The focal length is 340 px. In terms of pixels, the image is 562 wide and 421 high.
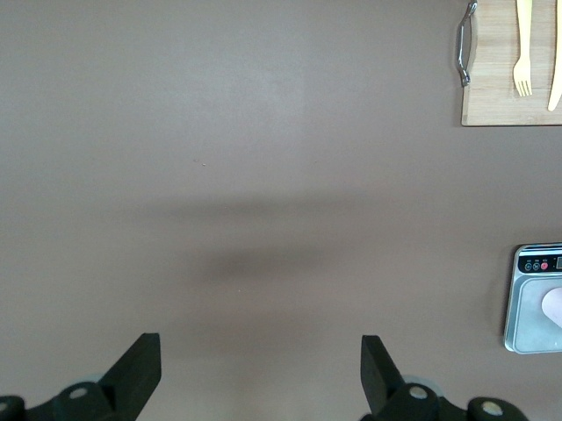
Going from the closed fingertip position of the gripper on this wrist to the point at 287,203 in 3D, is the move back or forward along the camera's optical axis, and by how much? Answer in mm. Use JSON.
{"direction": "forward", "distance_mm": 382}

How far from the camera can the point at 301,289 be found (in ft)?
1.901

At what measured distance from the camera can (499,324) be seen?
621 millimetres

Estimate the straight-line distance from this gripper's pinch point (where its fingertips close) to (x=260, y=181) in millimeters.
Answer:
390

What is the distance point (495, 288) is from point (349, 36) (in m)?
0.499

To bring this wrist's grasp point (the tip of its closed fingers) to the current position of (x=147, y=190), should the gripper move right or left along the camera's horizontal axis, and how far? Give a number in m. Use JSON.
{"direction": "left", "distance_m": 0.200}

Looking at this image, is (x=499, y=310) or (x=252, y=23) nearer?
(x=252, y=23)

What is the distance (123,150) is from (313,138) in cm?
29.0

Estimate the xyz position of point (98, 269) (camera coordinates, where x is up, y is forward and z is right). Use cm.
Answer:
(-9.0, 54.7, -29.9)

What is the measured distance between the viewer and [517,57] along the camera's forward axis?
0.516m

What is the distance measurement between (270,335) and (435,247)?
32.3cm

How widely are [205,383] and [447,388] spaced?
0.456 meters

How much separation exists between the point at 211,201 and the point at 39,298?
326 mm

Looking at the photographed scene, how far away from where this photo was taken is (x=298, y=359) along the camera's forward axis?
0.607 m

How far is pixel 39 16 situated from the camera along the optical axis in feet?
1.528

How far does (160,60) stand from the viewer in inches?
19.24

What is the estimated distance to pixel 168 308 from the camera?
56.9 cm

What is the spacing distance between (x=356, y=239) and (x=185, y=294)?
0.298 metres

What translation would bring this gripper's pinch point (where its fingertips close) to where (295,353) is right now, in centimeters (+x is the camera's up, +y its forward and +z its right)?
(-18.7, 44.0, 3.1)

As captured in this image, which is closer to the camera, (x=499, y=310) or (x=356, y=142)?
(x=356, y=142)

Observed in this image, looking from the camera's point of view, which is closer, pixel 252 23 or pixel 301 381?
pixel 252 23

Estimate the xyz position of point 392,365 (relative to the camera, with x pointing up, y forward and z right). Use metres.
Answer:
(-0.054, 0.121, 0.039)

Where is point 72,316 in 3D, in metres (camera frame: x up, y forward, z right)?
(-0.169, 0.560, -0.351)

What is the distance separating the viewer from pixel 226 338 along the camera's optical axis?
1.929 ft

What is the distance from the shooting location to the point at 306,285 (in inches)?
22.76
